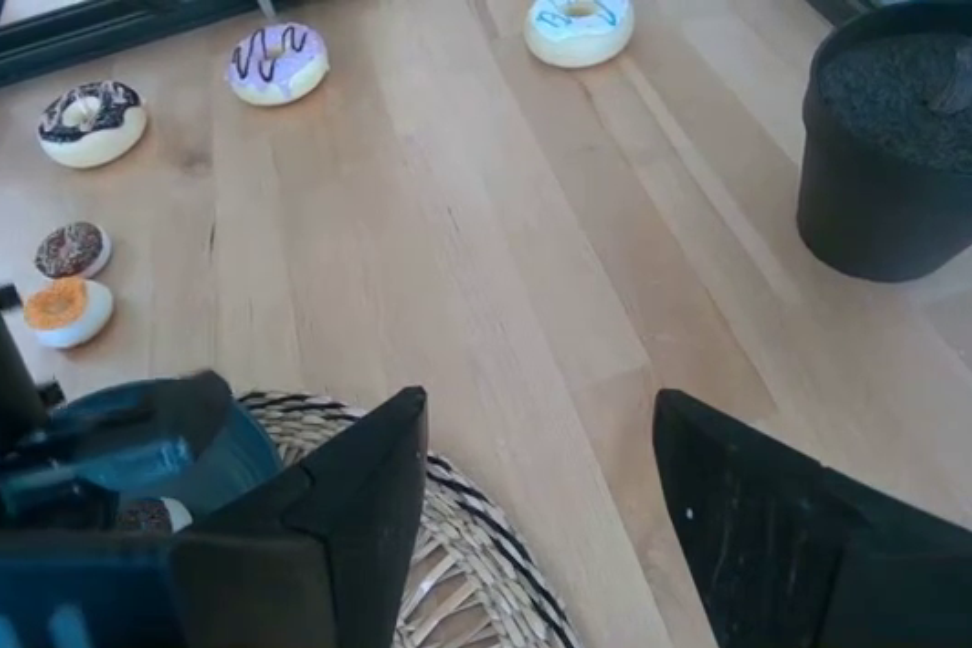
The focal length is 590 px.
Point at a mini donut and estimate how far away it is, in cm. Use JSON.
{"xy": [578, 30], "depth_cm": 44.2}
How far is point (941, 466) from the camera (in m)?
0.270
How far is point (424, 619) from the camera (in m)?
0.263
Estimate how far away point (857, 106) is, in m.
0.277
